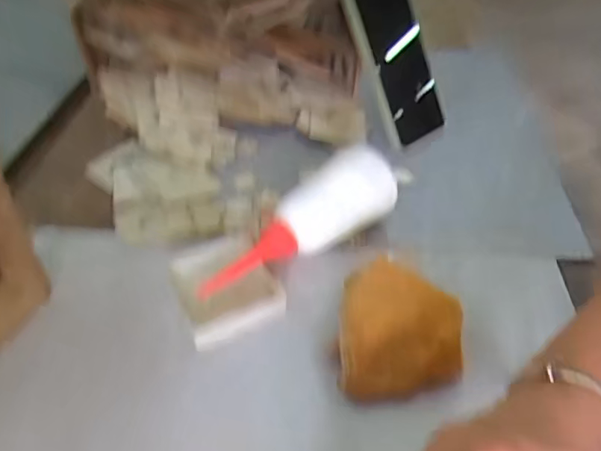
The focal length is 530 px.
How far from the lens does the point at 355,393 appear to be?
12.56 inches

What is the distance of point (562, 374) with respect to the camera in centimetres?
25.0

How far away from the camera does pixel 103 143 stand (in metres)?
0.57

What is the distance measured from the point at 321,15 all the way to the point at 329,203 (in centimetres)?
27.6

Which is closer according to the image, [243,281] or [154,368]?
[154,368]

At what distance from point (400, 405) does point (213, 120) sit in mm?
368

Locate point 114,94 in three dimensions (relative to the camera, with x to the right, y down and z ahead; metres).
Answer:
(-0.198, -0.139, 0.564)

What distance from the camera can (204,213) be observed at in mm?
467

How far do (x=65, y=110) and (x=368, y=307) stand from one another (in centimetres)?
40.6

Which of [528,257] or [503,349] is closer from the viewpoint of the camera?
[503,349]

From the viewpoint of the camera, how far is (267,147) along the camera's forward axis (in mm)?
568

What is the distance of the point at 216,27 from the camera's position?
0.56 metres

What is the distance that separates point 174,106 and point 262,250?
0.781 feet

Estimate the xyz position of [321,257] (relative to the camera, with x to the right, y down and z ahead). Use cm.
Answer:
(1.6, 2.5, 41.6)

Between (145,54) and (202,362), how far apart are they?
1.160 feet

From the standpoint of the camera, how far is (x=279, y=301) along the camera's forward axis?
0.37 meters

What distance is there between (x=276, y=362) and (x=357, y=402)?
58 mm

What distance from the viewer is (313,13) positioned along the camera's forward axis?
1.996 ft

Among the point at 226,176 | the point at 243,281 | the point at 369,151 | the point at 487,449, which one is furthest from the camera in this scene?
the point at 226,176

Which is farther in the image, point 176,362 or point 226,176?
point 226,176

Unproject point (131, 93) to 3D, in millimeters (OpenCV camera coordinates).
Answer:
(-180, -140, 565)

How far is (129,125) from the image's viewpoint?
1.867ft

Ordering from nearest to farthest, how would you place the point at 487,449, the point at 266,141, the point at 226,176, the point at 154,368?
the point at 487,449, the point at 154,368, the point at 226,176, the point at 266,141
